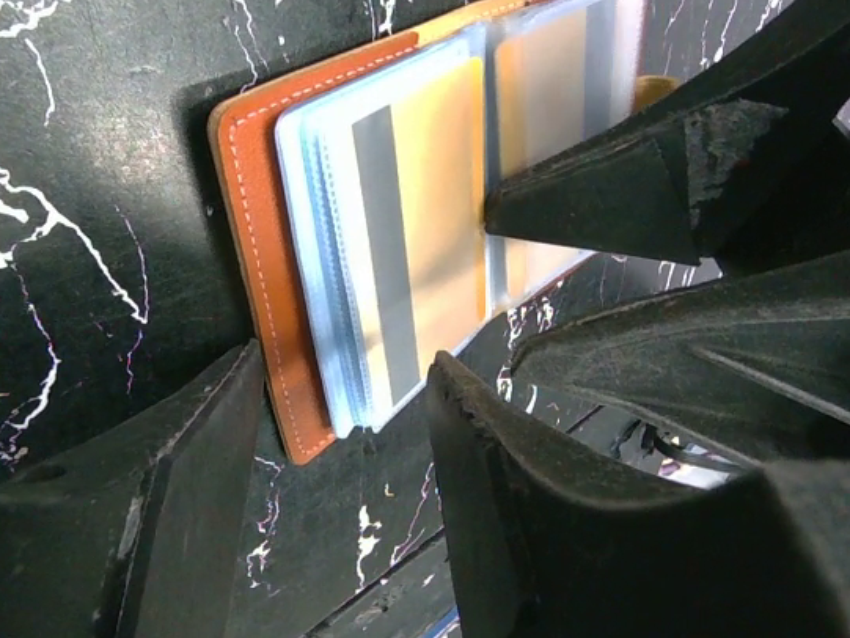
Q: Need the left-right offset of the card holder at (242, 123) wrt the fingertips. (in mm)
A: 18 mm left.
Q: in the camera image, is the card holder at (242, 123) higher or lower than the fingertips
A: The card holder at (242, 123) is higher in the camera image.
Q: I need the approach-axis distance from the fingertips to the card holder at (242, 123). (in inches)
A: Close to 0.6 in.
